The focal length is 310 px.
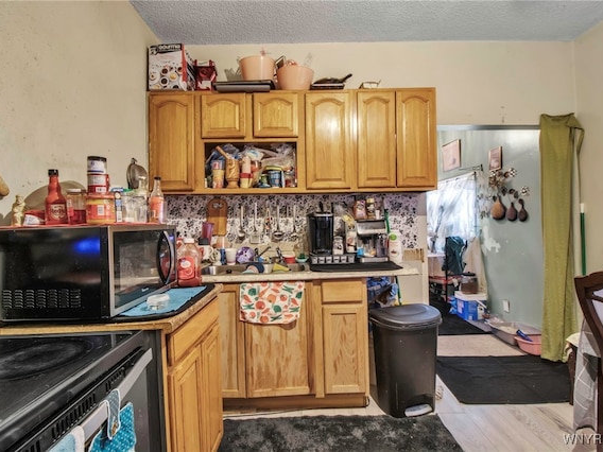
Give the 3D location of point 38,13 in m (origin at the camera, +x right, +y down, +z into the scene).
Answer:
(-1.17, -0.95, 1.31)

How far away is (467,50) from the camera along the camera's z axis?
2.76 m

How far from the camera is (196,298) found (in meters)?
1.37

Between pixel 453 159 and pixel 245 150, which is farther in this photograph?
pixel 453 159

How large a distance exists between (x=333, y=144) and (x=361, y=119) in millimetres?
284

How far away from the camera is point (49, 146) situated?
4.51ft

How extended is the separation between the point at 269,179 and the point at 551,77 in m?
2.65

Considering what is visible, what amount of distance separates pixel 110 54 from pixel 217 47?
1016 millimetres

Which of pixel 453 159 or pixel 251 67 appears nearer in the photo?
pixel 251 67

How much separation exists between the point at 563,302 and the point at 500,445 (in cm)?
153

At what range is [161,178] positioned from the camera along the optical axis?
7.46ft

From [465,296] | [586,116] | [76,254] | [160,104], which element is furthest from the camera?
[465,296]

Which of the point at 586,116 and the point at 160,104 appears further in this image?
the point at 586,116

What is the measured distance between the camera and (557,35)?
273 centimetres

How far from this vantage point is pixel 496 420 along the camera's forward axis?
2020 millimetres

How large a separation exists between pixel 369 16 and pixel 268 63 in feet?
2.73

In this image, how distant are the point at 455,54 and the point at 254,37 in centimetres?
175

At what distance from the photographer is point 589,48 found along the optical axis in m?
2.68

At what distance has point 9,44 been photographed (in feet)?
3.85

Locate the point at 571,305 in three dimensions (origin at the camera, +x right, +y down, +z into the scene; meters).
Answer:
(2.27, 0.67, 2.72)

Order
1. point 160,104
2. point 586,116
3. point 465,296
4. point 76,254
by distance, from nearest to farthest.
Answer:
1. point 76,254
2. point 160,104
3. point 586,116
4. point 465,296

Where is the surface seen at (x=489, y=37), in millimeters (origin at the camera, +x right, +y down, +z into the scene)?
(1600, -1610, 2717)

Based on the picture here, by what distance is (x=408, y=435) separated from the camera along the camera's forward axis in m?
1.88
